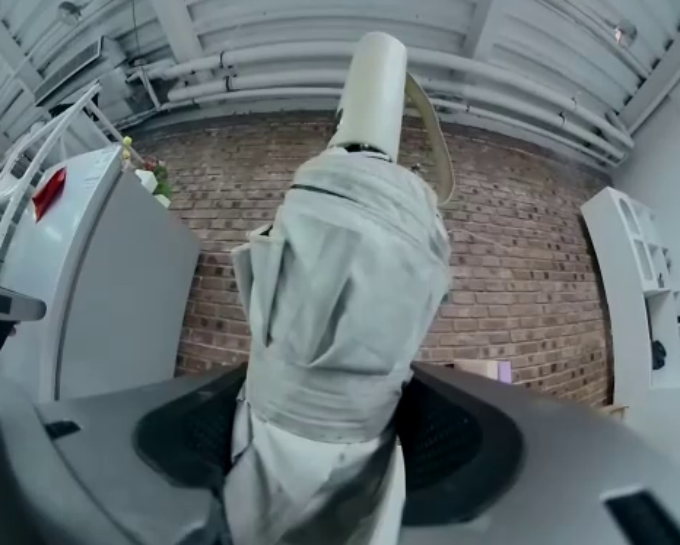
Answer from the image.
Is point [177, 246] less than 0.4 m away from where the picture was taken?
no
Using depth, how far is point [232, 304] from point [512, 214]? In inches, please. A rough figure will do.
The distance is about 63 in.
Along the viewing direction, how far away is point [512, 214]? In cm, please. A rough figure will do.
Roughly 112 cm from the viewpoint.
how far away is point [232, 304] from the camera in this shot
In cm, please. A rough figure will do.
The camera is 90 cm from point [232, 304].
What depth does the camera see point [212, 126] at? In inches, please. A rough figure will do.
Approximately 51 in.
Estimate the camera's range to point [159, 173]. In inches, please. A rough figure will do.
About 23 in from the camera.
